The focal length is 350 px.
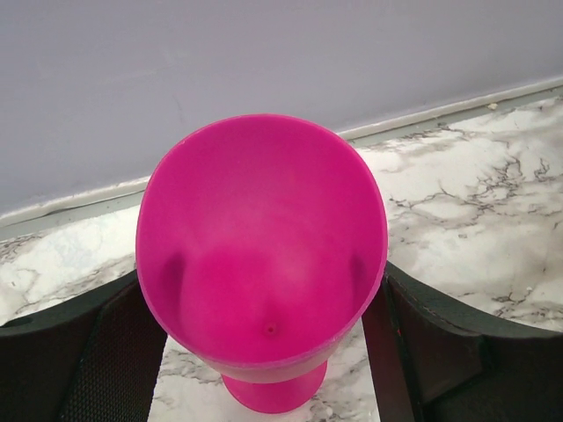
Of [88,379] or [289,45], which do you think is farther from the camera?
[289,45]

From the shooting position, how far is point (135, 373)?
0.325 feet

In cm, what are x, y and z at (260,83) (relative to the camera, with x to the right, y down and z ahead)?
(-2.3, -12.9, 33.4)

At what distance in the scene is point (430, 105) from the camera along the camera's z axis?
0.420 meters

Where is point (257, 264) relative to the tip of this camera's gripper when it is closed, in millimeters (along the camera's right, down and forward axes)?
(-6, 5, 16)

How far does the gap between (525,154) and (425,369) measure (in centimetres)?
37.2

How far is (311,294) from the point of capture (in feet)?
0.540

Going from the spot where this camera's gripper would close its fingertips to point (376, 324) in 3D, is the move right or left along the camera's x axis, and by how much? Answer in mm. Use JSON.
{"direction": "right", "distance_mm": 38}

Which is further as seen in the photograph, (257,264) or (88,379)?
(257,264)

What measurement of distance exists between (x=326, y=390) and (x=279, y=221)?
0.142 m

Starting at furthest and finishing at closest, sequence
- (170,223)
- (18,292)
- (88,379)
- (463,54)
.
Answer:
(463,54) → (18,292) → (170,223) → (88,379)

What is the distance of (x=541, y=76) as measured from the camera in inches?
17.23

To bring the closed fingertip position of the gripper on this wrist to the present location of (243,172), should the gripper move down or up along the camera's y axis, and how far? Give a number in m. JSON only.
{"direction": "up", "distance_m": 0.036}

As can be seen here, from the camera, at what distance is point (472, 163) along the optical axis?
0.354 metres

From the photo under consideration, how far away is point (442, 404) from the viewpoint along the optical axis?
71 mm

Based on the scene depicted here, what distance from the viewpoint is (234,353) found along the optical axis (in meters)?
0.144

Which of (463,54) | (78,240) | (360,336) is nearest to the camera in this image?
(360,336)

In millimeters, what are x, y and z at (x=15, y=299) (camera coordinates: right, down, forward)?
(-227, 71, 288)

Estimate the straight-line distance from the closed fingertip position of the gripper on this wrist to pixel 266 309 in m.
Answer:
0.035

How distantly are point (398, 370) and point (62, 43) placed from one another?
311 millimetres

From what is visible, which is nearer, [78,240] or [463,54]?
[78,240]

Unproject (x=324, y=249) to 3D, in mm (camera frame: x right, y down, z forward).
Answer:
(18, 15, 154)

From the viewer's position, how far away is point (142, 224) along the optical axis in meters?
0.107

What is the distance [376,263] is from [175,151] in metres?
0.077

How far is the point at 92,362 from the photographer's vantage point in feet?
0.253

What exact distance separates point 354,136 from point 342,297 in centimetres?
28.5

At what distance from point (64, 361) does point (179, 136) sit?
31.2 cm
